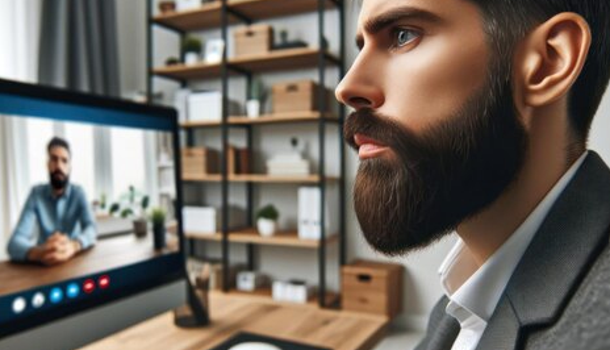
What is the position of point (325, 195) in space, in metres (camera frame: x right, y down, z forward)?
(0.13, 0.13, 2.71)

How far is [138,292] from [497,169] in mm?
779

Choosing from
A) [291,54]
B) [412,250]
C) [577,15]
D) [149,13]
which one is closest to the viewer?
[577,15]

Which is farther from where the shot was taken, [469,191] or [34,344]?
[34,344]

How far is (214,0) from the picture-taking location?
3182 mm

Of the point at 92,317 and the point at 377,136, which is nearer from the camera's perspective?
the point at 377,136

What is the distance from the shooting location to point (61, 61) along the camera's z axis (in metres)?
2.81

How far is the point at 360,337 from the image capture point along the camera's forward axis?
1005mm

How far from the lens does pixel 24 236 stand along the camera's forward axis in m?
0.77

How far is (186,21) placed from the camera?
3208mm

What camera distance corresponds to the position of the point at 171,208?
1060 millimetres

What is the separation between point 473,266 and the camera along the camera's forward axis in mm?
706

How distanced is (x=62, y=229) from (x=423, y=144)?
68 cm

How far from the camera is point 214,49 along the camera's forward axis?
3048 mm

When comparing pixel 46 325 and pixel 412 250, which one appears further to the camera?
pixel 46 325

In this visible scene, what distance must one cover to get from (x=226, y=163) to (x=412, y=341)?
5.39 ft

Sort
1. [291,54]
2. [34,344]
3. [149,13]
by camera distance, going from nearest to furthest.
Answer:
[34,344]
[291,54]
[149,13]

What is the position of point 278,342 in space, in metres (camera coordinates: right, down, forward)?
(-0.06, 0.39, 0.99)

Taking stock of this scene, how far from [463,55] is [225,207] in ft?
8.15

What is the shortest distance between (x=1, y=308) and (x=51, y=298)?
3.1 inches

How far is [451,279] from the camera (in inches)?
28.4

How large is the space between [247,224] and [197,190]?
20.3 inches

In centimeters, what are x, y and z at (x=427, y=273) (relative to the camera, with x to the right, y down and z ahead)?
(79, 63, 269)
